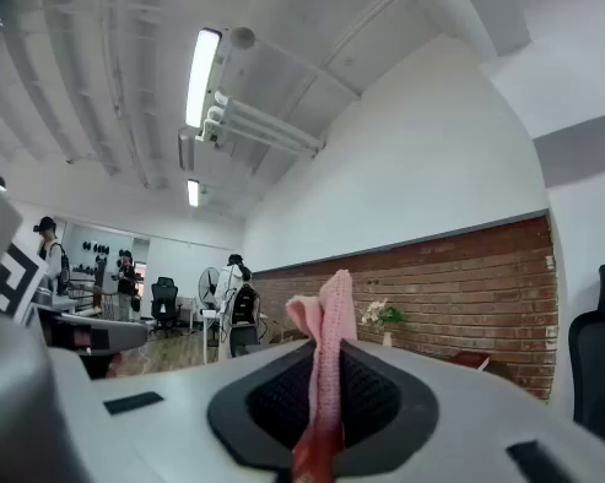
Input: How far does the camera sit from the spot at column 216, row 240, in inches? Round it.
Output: 201
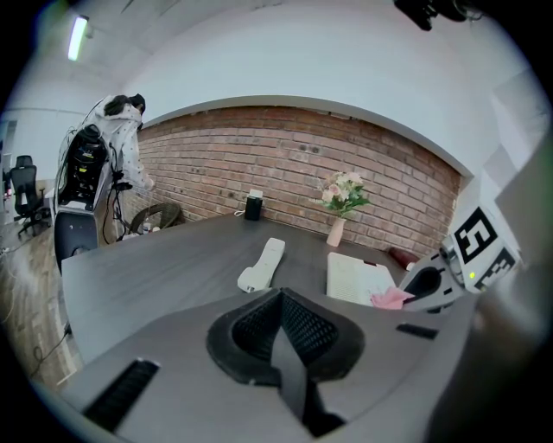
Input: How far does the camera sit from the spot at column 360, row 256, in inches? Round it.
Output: 20
